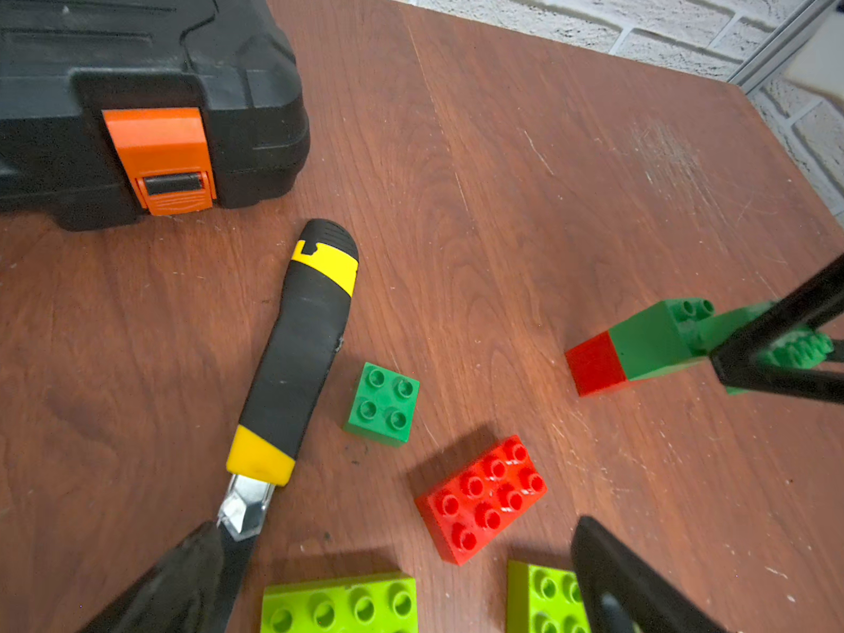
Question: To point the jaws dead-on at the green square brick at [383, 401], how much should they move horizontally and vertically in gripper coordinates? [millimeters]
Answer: 9 mm to the left, 26 mm down.

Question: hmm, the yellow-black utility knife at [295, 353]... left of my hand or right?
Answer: Left.

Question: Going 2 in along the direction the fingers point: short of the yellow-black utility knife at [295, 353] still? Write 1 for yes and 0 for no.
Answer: 1

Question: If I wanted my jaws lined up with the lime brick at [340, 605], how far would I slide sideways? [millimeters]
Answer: 24 mm to the left.

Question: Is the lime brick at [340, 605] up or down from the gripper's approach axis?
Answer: Down.

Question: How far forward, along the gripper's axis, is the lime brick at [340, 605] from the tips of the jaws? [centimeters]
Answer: 1.9 cm.

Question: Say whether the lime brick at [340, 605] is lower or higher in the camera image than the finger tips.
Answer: Lower.

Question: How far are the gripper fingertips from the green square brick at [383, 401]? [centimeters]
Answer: 8.8 cm.

